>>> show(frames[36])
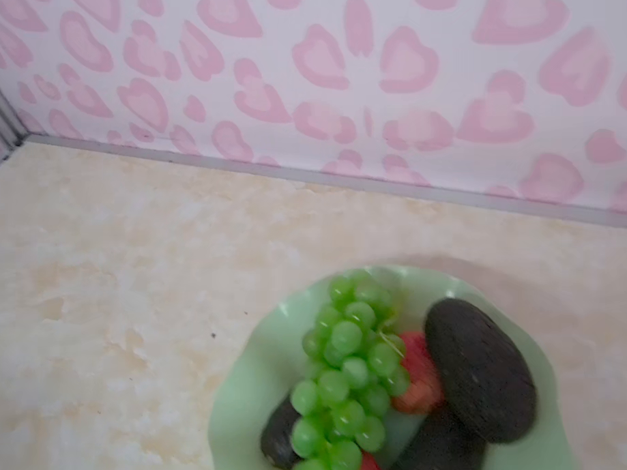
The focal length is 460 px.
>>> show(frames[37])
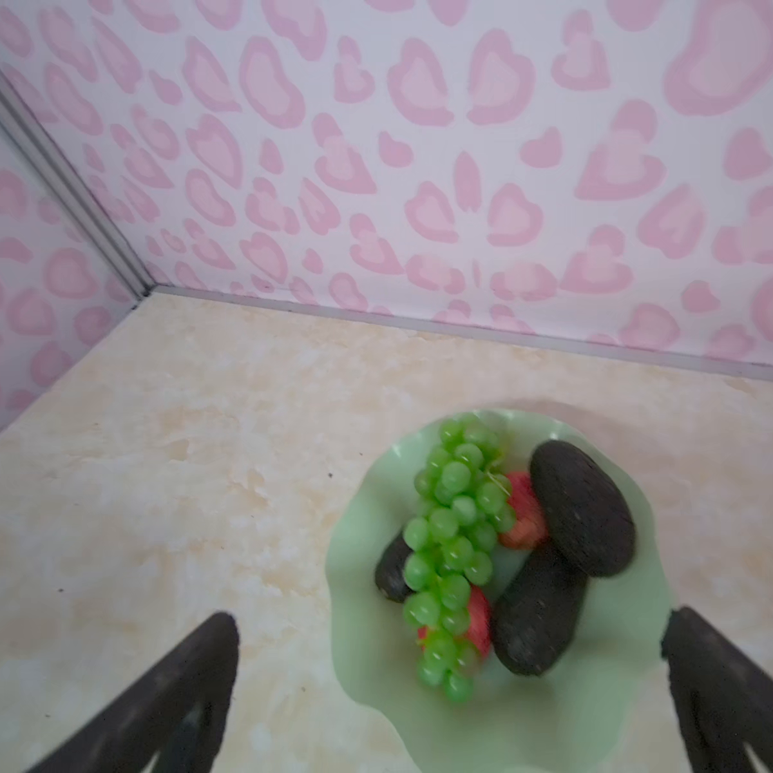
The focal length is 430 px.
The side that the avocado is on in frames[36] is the right.
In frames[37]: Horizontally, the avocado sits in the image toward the right.
